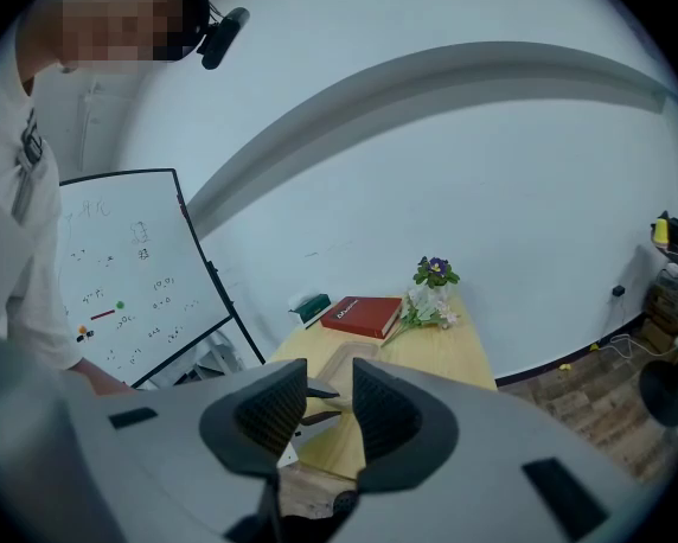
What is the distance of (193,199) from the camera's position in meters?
0.714

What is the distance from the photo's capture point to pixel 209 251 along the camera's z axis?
0.994 metres

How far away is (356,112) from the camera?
524mm

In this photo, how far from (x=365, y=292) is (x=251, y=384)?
0.705 meters

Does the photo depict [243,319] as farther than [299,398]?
Yes

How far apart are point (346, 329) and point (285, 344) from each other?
0.233 metres

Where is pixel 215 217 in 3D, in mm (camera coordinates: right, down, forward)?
(-713, -317, 881)

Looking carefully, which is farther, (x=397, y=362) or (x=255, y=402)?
(x=397, y=362)

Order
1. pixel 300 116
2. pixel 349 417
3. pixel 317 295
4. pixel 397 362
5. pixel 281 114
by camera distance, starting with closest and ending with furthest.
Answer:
1. pixel 349 417
2. pixel 397 362
3. pixel 281 114
4. pixel 300 116
5. pixel 317 295

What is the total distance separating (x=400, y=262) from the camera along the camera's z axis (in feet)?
2.205

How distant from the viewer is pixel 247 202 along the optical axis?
78.2 cm

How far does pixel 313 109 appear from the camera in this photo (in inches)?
18.93

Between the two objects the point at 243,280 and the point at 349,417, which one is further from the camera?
the point at 243,280

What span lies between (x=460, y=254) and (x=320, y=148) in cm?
65.6

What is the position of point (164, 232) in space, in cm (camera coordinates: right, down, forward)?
(-80.3, -18.2, 60.6)

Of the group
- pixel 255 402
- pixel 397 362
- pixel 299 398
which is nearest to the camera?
pixel 255 402

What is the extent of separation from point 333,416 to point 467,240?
67.0cm

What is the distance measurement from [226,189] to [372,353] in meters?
0.983

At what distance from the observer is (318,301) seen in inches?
27.71

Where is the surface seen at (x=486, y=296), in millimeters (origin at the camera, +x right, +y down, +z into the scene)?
(593, 100, 606)

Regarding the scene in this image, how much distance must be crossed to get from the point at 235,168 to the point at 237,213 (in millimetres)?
240

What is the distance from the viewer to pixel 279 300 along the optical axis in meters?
0.929

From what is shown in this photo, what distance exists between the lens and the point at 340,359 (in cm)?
40.6
